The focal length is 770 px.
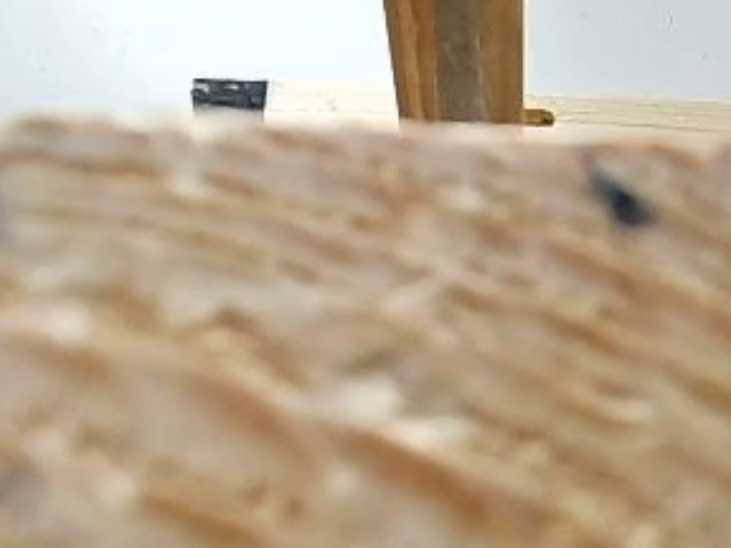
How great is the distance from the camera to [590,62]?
36.1 centimetres

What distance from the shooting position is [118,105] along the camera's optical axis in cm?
33.7

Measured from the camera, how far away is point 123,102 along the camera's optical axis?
0.338 meters

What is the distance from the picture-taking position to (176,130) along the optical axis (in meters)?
0.070

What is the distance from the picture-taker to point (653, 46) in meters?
0.368

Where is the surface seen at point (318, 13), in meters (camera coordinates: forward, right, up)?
(0.371, -0.021, 0.122)

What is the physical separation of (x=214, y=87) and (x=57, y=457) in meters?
0.281

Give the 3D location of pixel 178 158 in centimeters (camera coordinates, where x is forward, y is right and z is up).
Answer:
(6.8, -1.5, 1.0)

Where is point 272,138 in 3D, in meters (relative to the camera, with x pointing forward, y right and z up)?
(0.068, -0.008, 0.012)

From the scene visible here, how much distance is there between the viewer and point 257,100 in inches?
12.49

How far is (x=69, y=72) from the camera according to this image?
0.345 m

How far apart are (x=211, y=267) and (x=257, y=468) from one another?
0.016m

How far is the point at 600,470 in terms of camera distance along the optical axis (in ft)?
0.175

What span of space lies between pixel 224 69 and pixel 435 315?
31.2 cm

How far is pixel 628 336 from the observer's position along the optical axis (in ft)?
0.184
